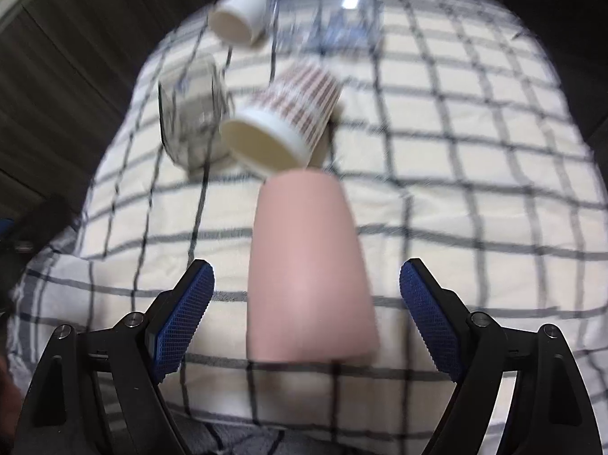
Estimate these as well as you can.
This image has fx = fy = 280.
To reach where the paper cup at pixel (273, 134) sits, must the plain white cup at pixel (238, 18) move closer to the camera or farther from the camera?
closer
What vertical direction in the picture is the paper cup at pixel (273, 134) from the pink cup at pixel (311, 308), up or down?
up
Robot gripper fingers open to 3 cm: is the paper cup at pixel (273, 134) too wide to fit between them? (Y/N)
Y
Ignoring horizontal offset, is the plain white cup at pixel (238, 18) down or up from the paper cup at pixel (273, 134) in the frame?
up
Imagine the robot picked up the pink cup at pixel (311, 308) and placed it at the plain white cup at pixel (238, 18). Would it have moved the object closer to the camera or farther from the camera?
farther
